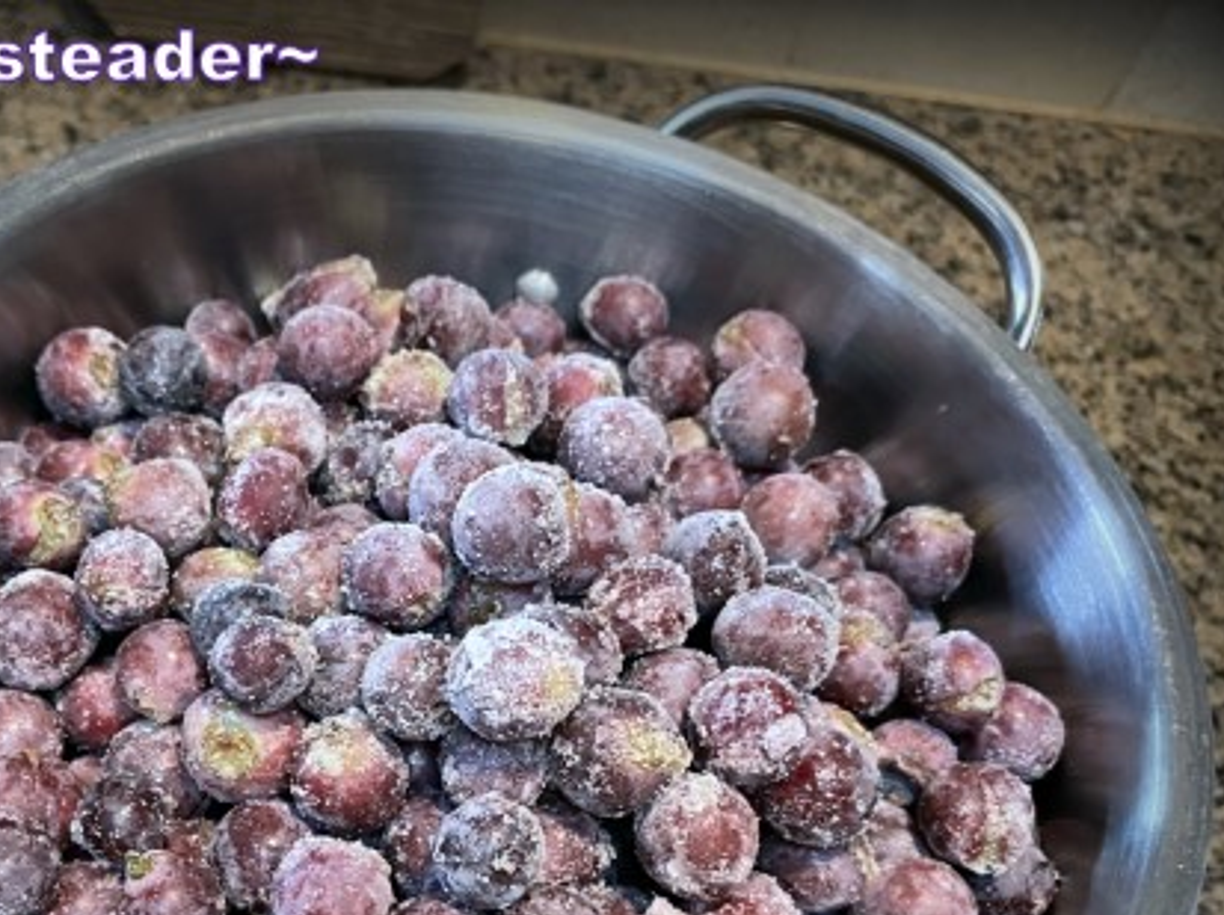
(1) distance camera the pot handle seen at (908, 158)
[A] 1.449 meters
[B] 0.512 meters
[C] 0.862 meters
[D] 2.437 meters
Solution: [B]
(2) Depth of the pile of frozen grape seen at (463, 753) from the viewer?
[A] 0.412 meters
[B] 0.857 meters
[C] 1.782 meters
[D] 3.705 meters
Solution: [A]
